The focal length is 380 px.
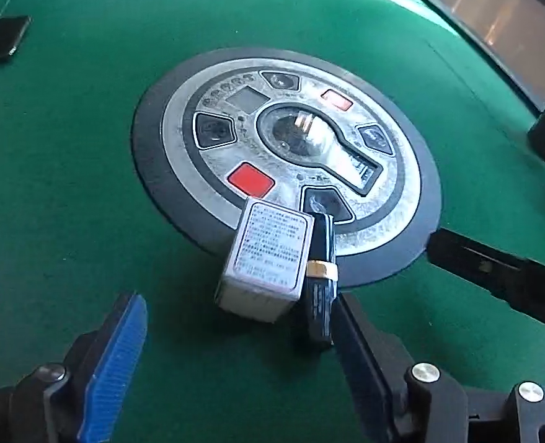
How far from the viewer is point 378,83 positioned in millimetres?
336

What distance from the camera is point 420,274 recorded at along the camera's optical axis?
0.725 feet

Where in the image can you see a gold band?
(319, 273)

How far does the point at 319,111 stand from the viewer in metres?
0.28

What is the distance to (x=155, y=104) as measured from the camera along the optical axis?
0.24 meters

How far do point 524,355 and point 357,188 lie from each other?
16.7cm

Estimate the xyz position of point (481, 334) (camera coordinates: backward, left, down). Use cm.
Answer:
(-20.7, -13.1, 7.2)

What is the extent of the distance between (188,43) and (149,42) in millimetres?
35

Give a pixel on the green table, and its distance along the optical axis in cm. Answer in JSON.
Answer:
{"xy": [55, 162], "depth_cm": 19.9}

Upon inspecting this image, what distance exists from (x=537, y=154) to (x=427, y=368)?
409 mm

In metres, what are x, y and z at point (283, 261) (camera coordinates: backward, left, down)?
(-0.163, -0.005, 0.017)

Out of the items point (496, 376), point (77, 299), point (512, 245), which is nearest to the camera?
point (77, 299)

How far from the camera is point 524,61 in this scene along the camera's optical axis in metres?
1.00

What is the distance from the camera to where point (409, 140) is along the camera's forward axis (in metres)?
0.29

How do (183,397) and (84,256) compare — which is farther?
(84,256)

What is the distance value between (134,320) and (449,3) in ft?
5.22

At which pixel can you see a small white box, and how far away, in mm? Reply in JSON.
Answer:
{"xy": [263, 262], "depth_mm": 160}

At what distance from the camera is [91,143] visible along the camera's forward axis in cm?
21.4

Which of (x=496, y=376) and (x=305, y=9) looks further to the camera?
(x=305, y=9)

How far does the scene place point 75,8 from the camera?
0.988 ft
